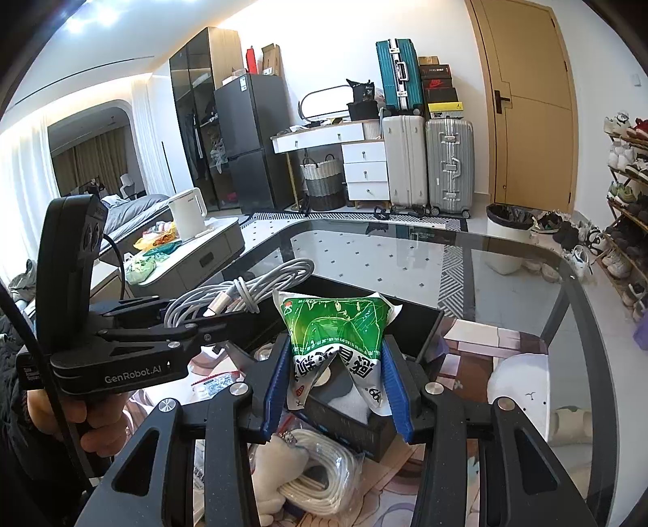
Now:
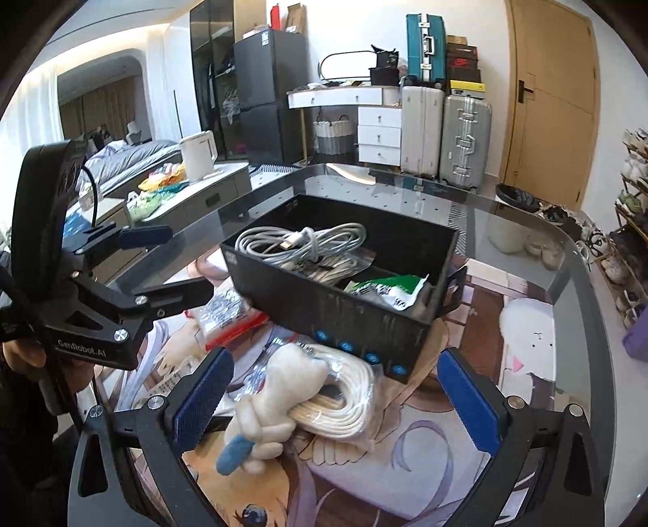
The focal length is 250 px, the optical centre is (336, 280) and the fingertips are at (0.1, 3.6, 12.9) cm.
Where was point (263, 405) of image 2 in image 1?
[257, 483]
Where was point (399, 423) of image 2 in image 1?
[378, 507]
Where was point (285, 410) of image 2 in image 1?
[274, 488]
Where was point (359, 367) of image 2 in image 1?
[338, 453]
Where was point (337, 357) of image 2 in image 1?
[317, 444]
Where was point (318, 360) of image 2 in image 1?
[299, 449]
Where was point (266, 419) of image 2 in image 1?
[260, 495]
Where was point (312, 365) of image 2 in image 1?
[293, 453]
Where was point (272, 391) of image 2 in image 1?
[262, 474]
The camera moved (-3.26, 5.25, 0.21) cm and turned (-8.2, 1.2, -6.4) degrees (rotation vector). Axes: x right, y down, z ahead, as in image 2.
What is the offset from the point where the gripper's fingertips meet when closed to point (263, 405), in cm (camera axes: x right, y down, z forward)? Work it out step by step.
Same point in image 1: (257, 483)
Lens distortion: too large to triangulate
Estimated depth ≈ 13.2 cm
Right of the camera ≈ -4.4 cm
Down from the camera ≈ 7.5 cm
Offset = (right, down, depth) - fingertips = (-4.4, 7.5, 13.2) - (0.1, 3.6, 12.9) = (-4.5, 3.9, 0.3) cm
Between the fingers? no
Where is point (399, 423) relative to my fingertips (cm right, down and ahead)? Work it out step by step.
Same point in image 1: (378, 507)
Lens distortion: too large to triangulate
Estimated depth ≈ 15.0 cm
Right of the camera ≈ 4.4 cm
Down from the camera ≈ 10.0 cm
Offset = (right, down, depth) - fingertips = (4.4, 10.0, 15.0) - (0.1, 3.6, 12.9) = (4.3, 6.4, 2.1) cm
Between the fingers? no
